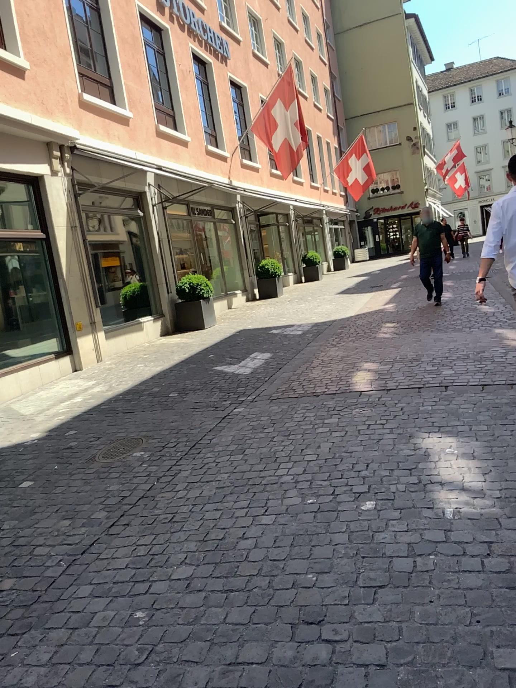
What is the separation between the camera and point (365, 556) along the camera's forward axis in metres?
2.37

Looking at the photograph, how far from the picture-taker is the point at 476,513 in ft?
8.57

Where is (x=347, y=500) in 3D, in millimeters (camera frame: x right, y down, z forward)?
(446, 802, 2922)

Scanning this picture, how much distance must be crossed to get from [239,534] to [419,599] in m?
0.96

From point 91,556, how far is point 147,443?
1.68 meters

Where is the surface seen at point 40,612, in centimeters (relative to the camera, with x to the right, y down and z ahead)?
(-91, 113, 240)

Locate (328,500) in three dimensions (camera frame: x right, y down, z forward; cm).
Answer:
(35, 81, 296)

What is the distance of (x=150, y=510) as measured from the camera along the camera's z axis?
322 cm

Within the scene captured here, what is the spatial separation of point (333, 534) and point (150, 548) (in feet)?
2.90

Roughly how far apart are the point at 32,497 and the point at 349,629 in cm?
249

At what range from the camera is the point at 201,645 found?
1.99 m

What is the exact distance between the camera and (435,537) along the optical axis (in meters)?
2.44

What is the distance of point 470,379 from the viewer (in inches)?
193

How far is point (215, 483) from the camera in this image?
3.45 meters

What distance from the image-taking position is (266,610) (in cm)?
212

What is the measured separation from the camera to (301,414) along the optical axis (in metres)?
4.63
